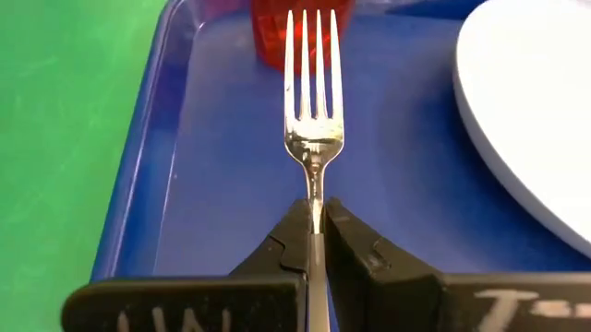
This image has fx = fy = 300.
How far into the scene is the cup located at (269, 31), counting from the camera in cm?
19.7 cm from the camera.

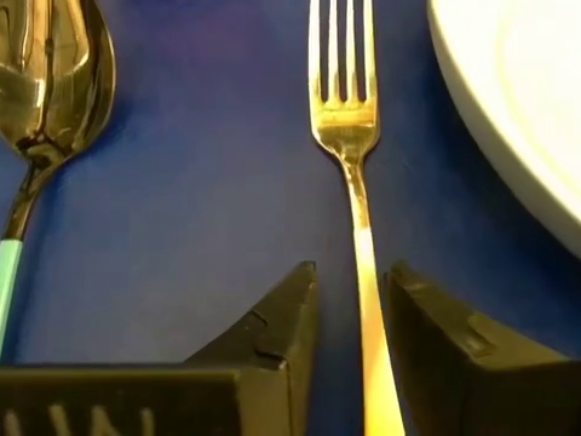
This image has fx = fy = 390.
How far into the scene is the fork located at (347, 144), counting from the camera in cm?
13.2 cm from the camera.

